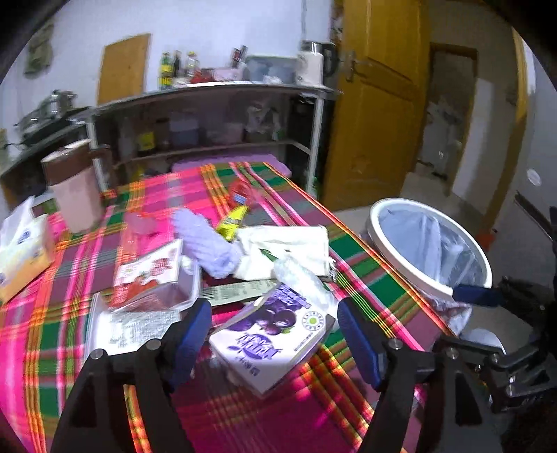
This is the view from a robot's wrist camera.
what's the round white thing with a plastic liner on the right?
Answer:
a trash bin
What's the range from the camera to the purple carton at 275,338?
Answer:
12 cm.
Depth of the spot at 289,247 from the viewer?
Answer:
19 cm.
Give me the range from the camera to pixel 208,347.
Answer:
15 cm.
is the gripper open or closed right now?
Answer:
open, fingers spread apart
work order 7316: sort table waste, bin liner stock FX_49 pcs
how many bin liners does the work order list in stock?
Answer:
FX_49 pcs
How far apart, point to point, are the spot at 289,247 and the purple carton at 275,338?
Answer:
9 cm.
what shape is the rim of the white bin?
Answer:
the rim is round.
